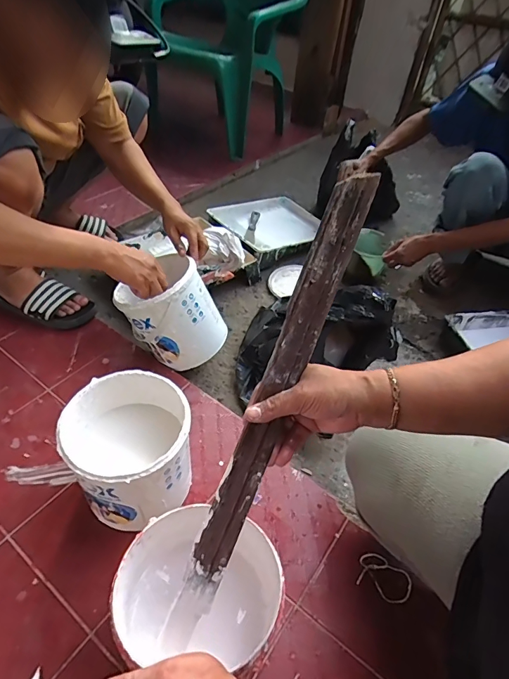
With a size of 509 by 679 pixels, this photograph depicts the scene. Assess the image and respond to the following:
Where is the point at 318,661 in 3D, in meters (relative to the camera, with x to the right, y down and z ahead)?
(0.085, 0.425, 0.533)

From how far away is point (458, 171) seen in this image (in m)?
0.952

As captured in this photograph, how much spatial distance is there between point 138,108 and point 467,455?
1027 mm

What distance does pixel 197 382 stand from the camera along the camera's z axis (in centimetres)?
87.2

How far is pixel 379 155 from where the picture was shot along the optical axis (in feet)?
3.846

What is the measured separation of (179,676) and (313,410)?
25.8cm

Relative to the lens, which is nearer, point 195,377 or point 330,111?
point 195,377

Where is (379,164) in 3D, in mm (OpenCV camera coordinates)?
(376, -529, 1216)

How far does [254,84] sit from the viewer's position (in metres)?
1.608

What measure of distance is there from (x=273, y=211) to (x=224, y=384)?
69.9cm

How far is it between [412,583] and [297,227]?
105.0cm

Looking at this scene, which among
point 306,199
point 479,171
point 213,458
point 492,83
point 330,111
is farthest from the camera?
point 330,111

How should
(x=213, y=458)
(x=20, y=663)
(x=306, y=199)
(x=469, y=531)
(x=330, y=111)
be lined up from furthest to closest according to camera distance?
(x=330, y=111), (x=306, y=199), (x=213, y=458), (x=20, y=663), (x=469, y=531)

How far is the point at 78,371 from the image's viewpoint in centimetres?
83.1

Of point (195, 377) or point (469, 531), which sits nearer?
point (469, 531)

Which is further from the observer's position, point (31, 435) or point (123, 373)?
point (31, 435)

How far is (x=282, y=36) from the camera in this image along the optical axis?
5.670 feet

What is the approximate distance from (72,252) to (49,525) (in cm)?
43.3

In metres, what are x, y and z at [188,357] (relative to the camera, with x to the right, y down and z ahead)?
(-0.138, 0.038, 0.846)

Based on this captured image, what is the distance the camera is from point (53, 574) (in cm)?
58.4

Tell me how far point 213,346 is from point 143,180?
0.412 metres

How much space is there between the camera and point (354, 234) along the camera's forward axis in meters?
0.414

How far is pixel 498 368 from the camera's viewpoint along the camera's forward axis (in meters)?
0.375
